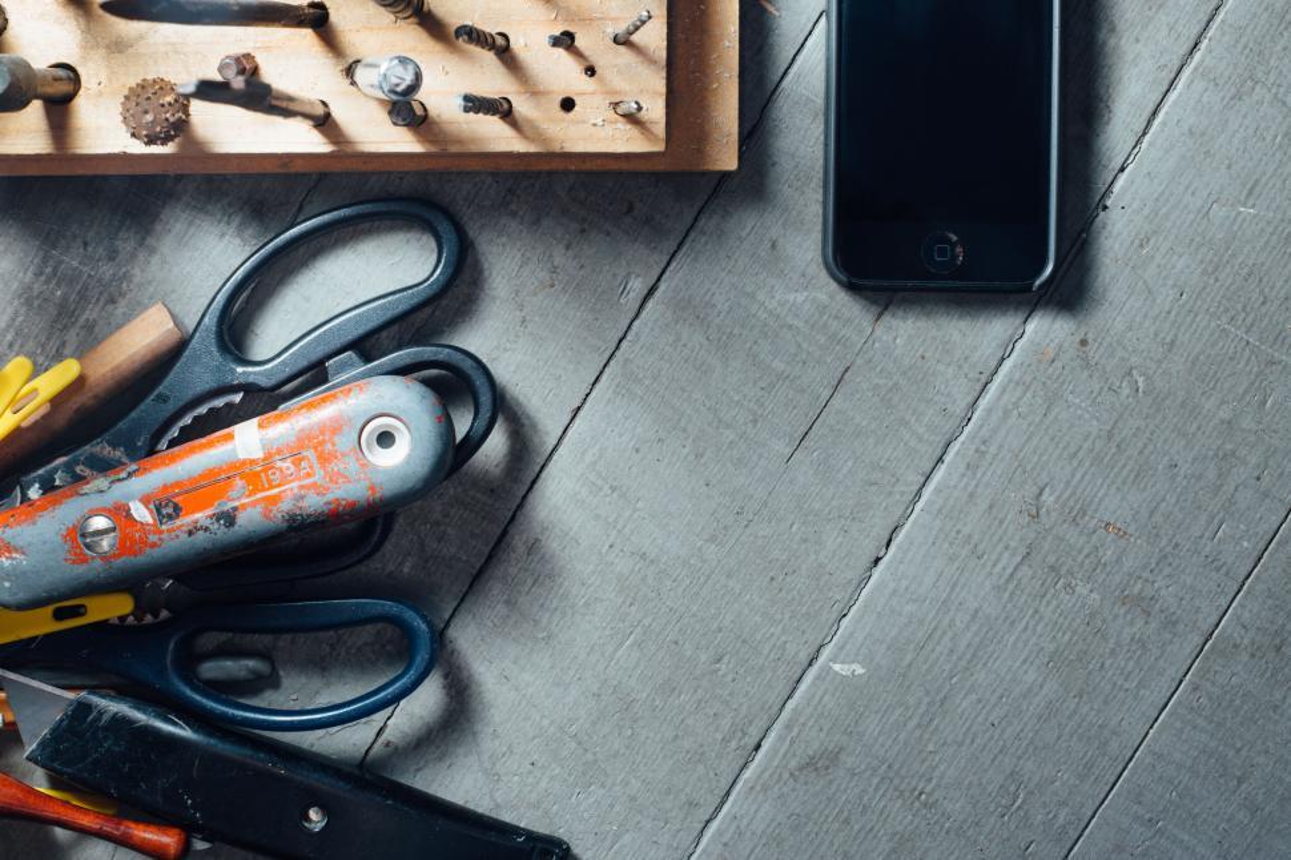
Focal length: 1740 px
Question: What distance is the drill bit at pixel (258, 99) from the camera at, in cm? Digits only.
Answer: 40.3

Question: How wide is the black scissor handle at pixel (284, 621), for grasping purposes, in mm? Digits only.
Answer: 34

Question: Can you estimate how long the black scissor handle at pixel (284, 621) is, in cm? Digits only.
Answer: 8.5

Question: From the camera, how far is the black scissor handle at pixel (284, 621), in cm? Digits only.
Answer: 46.8

